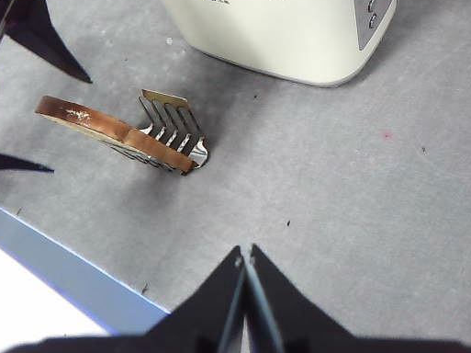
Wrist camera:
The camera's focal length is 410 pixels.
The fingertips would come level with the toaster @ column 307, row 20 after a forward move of 29 centimeters.
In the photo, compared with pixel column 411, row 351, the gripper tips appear higher.
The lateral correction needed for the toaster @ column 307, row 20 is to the right.
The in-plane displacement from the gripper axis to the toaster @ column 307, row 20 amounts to 5 centimeters to the right and 7 centimeters up.
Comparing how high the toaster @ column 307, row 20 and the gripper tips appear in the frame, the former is higher.
